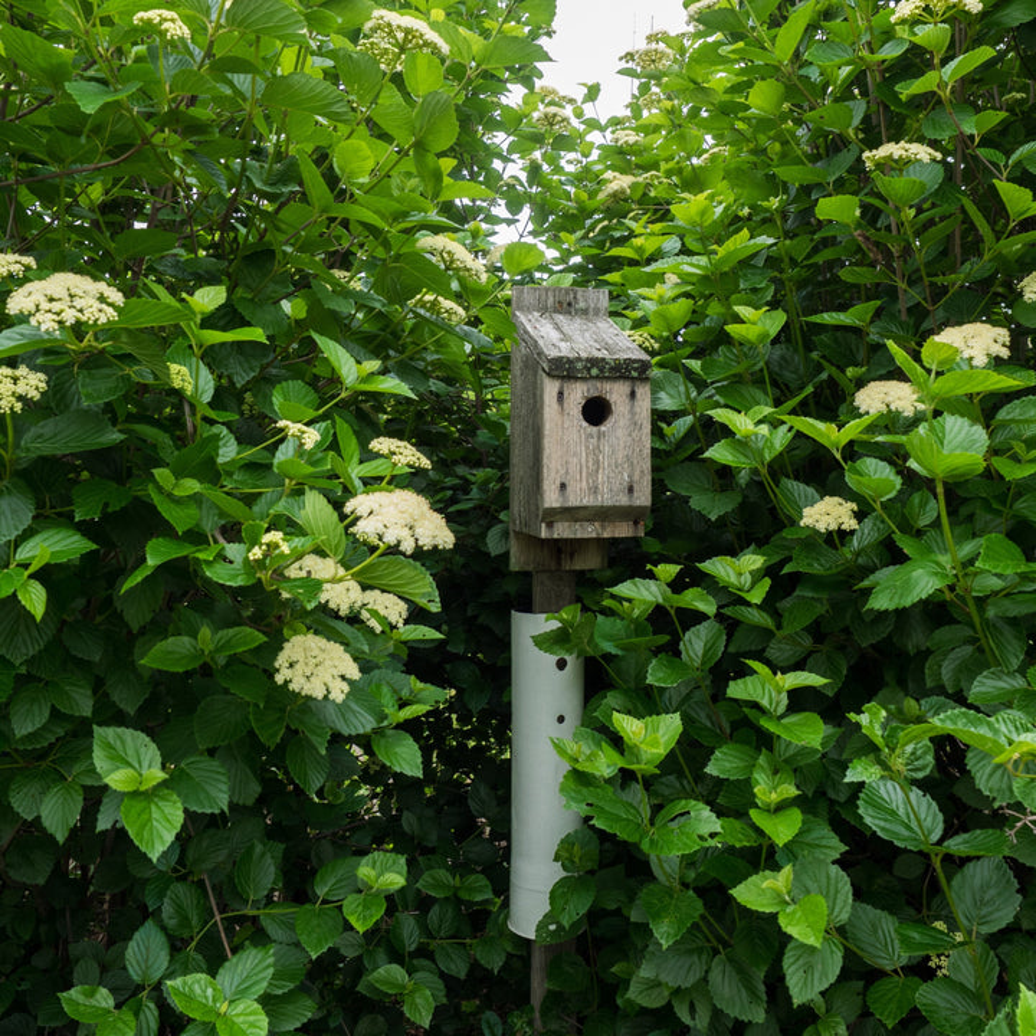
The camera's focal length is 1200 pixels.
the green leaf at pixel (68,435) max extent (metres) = 0.10
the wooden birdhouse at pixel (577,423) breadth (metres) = 0.19
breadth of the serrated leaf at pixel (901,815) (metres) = 0.06
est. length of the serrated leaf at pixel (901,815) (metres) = 0.09
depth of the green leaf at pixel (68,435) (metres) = 1.23
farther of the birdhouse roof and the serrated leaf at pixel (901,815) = birdhouse roof
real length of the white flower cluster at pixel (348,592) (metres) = 0.13
